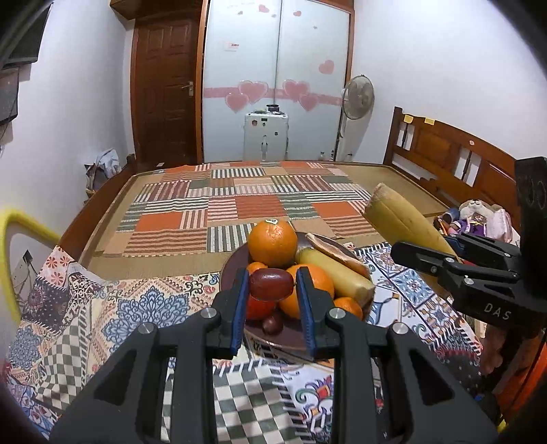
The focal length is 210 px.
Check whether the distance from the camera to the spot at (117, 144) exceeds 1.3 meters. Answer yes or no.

Yes

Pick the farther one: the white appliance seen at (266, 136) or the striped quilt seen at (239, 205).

The white appliance

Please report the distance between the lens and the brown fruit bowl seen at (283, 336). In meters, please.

0.19 meters

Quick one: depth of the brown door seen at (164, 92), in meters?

1.90 meters

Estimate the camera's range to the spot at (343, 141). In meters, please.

1.99 meters

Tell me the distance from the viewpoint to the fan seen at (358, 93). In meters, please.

1.43 meters

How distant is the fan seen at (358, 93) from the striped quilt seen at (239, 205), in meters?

1.46 meters

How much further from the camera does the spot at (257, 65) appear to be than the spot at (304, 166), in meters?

0.30 meters

